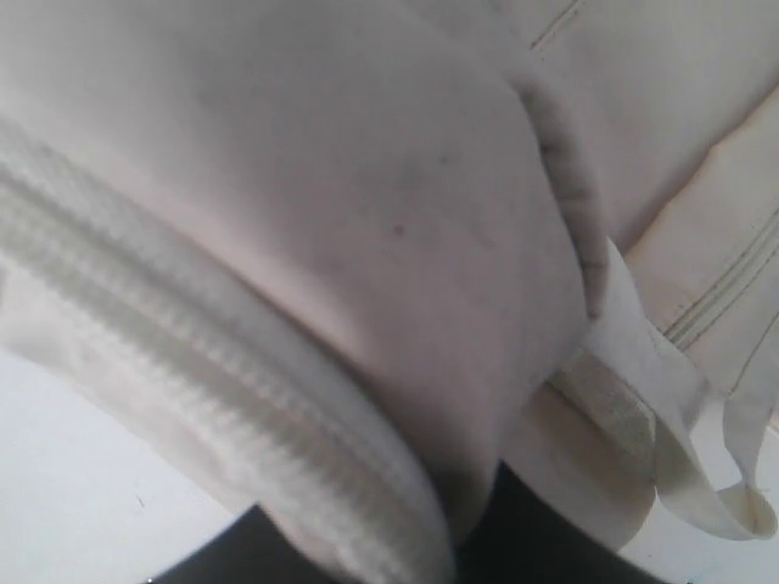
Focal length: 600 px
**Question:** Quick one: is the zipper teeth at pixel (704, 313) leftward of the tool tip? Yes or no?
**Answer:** no

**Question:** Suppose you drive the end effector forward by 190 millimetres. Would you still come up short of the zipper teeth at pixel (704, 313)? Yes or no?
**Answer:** no

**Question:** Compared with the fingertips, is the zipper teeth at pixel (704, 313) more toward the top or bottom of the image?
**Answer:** top

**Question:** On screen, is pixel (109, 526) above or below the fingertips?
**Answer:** below

